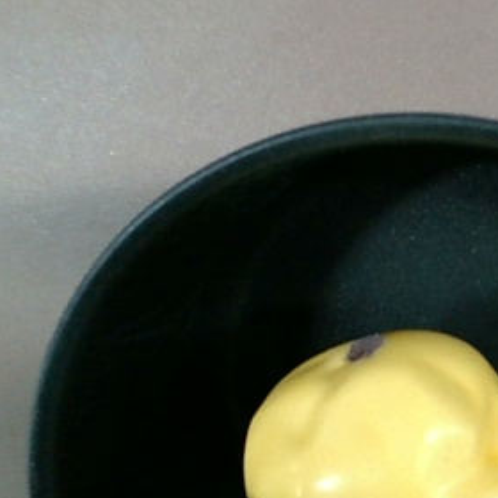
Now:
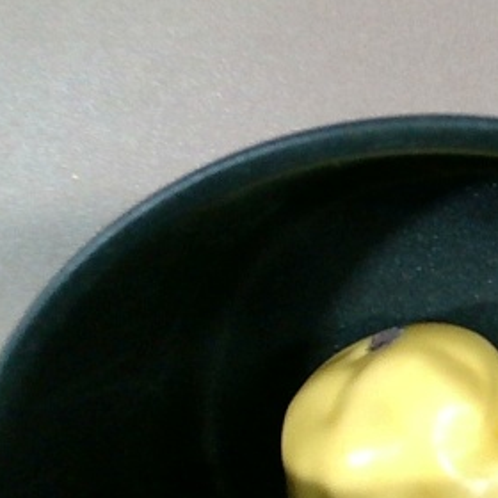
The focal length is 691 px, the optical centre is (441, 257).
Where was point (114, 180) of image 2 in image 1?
[146, 157]
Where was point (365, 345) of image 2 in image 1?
moved
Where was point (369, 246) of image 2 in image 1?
[368, 218]
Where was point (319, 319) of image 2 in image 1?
[324, 281]
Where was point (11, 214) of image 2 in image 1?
[55, 185]
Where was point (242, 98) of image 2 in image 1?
[259, 87]
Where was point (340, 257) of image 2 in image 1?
[344, 227]
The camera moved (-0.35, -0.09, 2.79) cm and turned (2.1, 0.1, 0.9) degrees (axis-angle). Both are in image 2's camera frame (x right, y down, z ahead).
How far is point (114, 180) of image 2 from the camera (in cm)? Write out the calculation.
Match in image 1: (146, 157)
Lens distortion: small
With the camera's turn undone = (146, 157) rotated by (-2.1, -0.1, -0.9) degrees = (145, 187)
Parallax in x = 145 − 114 = 31 px
Pixels from centre = 145 − 441 = -296 px
Depth = (focal length × move right − pixels from centre × move ahead) ÷ parallax = (691 × (-0.35) − (-296) × 2.79) ÷ 31 = (-241.85 − (-825.84)) ÷ 31 = 583.99 ÷ 31 = 18.8 cm
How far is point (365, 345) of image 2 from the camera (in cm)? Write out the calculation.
Match in image 1: it moved, so can't triangulate
Estimated depth ≈ 15.5 cm
